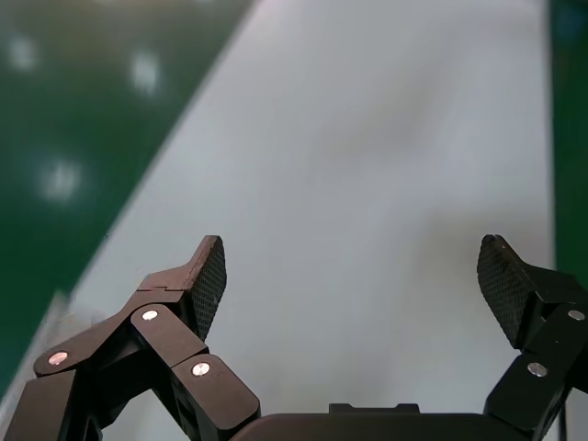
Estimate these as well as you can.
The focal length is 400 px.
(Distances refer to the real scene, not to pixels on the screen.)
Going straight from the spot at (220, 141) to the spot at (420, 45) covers 31.6 cm.
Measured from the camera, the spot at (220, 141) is 53.5 cm away.
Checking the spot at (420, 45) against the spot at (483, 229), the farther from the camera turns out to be the spot at (420, 45).
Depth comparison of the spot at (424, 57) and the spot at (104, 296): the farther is the spot at (424, 57).
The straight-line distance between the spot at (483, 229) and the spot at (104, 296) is 44.4 cm.
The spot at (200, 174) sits 52.5 cm from the camera.
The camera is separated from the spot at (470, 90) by 52.7 cm.
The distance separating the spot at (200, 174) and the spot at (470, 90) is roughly 37.7 cm.
